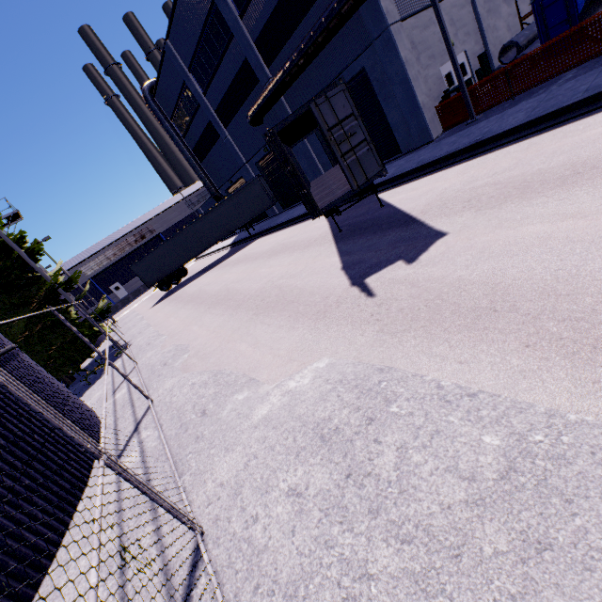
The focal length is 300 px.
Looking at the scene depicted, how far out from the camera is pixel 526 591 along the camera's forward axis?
1.79m

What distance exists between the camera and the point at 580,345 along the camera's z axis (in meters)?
2.89

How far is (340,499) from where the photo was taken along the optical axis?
2861mm

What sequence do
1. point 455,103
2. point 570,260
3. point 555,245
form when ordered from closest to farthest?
point 570,260
point 555,245
point 455,103

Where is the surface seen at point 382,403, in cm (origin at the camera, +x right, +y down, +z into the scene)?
(95, 121, 353)

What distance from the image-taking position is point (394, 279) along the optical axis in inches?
235

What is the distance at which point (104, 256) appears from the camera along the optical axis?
4712 centimetres

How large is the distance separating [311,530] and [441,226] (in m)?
6.27

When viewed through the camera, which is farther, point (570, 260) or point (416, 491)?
point (570, 260)

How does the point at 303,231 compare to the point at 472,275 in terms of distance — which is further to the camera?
the point at 303,231

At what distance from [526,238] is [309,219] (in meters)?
13.1

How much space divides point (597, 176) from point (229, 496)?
291 inches

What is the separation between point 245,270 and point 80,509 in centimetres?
1138

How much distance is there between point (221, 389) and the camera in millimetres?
6031

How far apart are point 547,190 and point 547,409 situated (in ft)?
15.6

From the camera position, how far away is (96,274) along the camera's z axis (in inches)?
1763

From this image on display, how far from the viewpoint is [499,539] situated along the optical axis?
2033 mm

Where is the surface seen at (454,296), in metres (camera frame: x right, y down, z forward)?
(2.31, -0.06, 4.52)

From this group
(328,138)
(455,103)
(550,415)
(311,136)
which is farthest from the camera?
(311,136)

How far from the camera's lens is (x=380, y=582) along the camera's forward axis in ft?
7.20

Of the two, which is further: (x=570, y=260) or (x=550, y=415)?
(x=570, y=260)

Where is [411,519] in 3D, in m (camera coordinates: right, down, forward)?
(0.88, 1.75, 2.41)

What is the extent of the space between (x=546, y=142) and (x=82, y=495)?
12.6 metres
